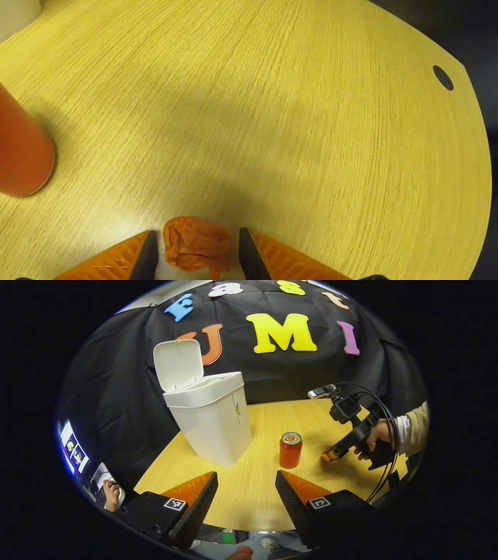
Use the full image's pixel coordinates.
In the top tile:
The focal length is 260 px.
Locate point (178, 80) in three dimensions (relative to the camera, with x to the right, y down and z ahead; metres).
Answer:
(-0.054, -0.052, 0.186)

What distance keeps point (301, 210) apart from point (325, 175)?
1.41 inches

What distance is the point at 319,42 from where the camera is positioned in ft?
0.82

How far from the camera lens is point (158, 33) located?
0.20 meters

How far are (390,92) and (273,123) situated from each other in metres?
0.16

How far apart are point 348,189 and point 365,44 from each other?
0.21 meters

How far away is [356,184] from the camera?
0.622ft

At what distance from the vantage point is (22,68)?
0.15m

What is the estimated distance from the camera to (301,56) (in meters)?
0.23

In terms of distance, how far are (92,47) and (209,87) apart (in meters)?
0.12

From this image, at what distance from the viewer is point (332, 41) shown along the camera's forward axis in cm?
25.8

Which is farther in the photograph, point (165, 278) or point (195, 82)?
point (195, 82)

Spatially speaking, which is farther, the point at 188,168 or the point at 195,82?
the point at 195,82

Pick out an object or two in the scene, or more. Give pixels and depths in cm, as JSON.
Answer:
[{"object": "crumpled orange paper", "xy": [199, 244], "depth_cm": 13.1}]

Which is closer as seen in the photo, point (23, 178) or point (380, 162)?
point (23, 178)

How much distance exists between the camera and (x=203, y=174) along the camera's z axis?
162mm

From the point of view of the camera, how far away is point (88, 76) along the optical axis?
0.551 feet

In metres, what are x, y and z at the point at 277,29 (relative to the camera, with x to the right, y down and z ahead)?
(0.035, -0.131, 0.243)
